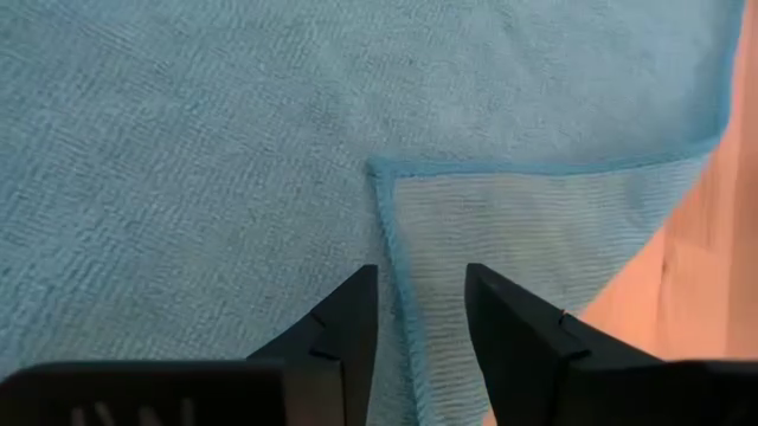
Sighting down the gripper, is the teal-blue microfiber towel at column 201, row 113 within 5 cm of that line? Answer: No.
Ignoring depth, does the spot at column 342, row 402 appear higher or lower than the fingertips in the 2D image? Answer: The spot at column 342, row 402 is lower in the 2D image.
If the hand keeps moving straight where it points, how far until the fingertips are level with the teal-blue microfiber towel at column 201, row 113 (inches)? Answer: 0.5 in from the fingertips.
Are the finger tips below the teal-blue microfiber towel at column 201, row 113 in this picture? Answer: Yes.
